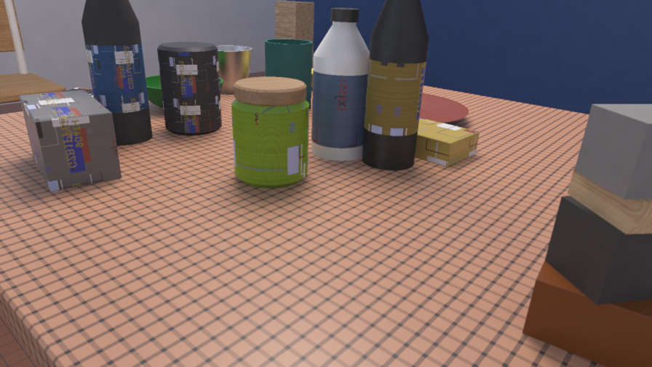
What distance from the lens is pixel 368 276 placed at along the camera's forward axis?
1.026ft

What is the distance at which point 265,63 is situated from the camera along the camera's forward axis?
0.706 meters

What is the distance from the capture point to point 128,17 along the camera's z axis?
505mm

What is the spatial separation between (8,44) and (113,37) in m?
1.778

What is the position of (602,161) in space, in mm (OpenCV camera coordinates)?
(134, -11, 221)

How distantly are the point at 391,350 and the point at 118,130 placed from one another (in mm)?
431

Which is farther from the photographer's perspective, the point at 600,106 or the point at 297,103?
the point at 297,103

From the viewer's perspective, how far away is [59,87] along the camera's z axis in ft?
5.603

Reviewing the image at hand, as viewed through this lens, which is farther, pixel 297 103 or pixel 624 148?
pixel 297 103

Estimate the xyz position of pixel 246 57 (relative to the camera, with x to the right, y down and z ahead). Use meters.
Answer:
(-0.141, -0.224, 0.804)

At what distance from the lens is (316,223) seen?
380 mm

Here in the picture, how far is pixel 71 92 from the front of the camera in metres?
0.494

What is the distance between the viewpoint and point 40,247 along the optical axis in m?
0.332

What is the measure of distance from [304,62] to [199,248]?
43.0cm

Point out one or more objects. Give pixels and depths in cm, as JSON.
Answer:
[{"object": "can", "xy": [190, 87], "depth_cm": 56.2}, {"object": "jar", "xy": [270, 131], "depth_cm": 41.5}, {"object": "bottle", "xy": [340, 89], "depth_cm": 49.1}, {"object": "block", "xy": [599, 255], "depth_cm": 22.7}]

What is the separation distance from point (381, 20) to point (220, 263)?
29.0 cm

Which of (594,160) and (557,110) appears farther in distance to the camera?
(557,110)

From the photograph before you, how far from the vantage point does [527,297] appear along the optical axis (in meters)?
0.297
